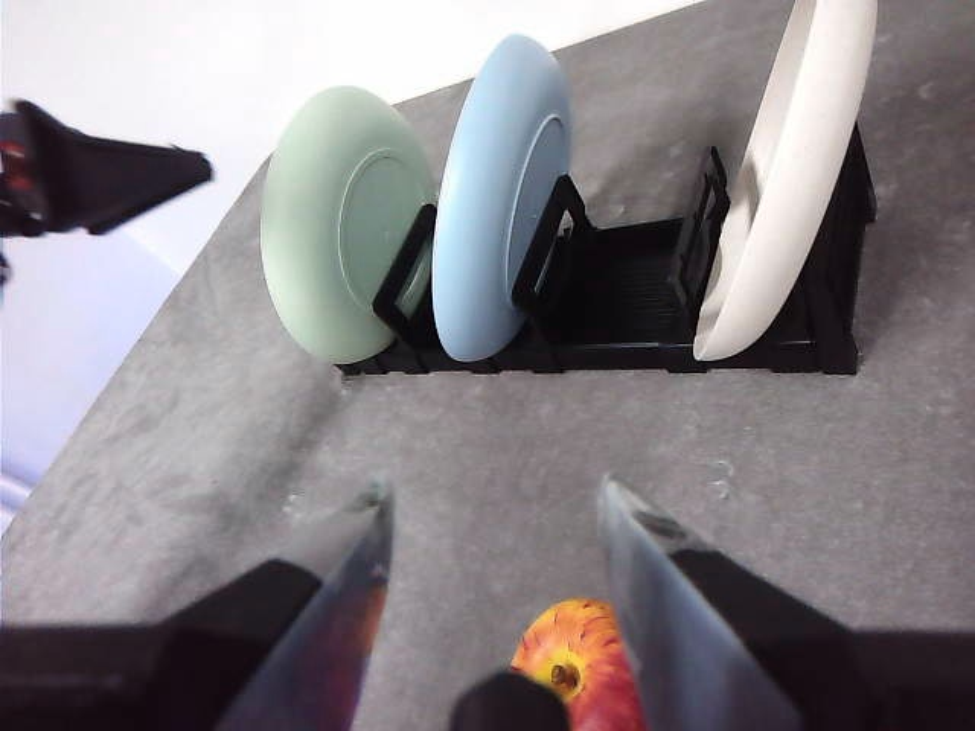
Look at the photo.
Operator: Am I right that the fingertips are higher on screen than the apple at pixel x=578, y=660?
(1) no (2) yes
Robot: 2
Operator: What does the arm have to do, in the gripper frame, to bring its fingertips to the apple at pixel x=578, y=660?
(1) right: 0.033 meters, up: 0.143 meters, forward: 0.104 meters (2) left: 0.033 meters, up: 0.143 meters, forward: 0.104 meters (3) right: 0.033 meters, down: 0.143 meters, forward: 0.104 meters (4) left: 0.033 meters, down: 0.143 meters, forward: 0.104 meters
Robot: 3
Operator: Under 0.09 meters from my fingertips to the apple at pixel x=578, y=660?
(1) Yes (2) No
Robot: 2
